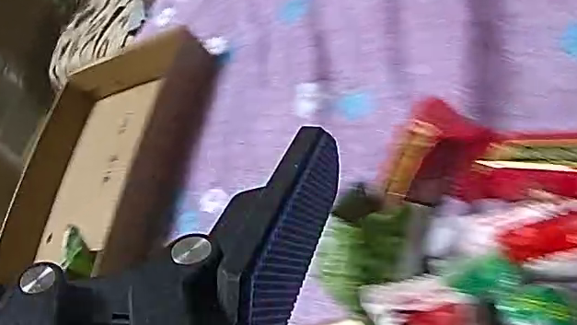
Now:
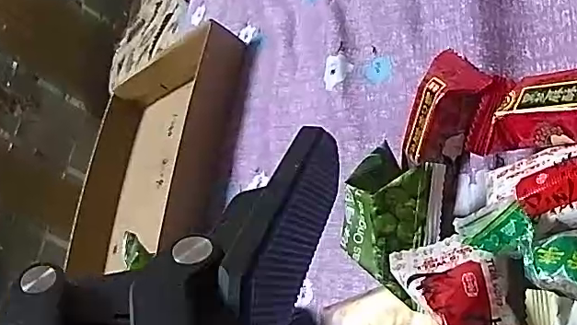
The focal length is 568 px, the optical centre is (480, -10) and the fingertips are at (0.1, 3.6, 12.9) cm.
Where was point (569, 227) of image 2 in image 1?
[545, 279]
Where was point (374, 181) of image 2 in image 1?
[353, 213]
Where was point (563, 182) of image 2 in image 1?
[542, 236]
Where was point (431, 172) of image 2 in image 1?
[409, 212]
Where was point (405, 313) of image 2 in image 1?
out of view
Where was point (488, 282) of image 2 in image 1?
[462, 323]
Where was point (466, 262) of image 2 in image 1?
[442, 302]
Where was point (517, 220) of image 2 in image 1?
[494, 266]
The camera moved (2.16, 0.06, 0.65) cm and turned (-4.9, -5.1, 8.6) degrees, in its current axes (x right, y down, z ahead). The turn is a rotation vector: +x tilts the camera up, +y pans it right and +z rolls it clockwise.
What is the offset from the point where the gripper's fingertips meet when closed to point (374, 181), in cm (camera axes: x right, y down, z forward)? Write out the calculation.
Same point in image 1: (353, 213)
Lens distortion: significant, but it mostly cancels in the depth
Without the rotation = (353, 213) rotated by (4.9, 5.1, -8.6) degrees = (438, 168)
Shift in x = 438 - 374 = 64 px
Pixels from centre = 438 - 480 = -42 px
Depth = (focal length · move right - pixels from centre · move ahead) / shift = (568 · 2.16 - (-42) · 0.65) / 64 = (1226.88 - (-27.3)) / 64 = 1254.18 / 64 = 19.6 cm
Right of the camera ≈ -3.9 cm
Down from the camera ≈ 7.0 cm
Offset = (right, down, depth) - fingertips = (-3.9, 7.0, 19.6) - (0.1, 3.6, 12.9) = (-4.0, 3.4, 6.7) cm
Between the fingers? no
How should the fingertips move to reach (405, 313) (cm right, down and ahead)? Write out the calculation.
Same point in image 1: out of view, so can't triangulate
Estimated depth ≈ 17.9 cm
Right of the camera ≈ -2.7 cm
Down from the camera ≈ 11.6 cm
Offset = (right, down, depth) - fingertips = (-2.7, 11.6, 17.9) - (0.1, 3.6, 12.9) = (-2.8, 8.0, 5.0) cm
Between the fingers? no
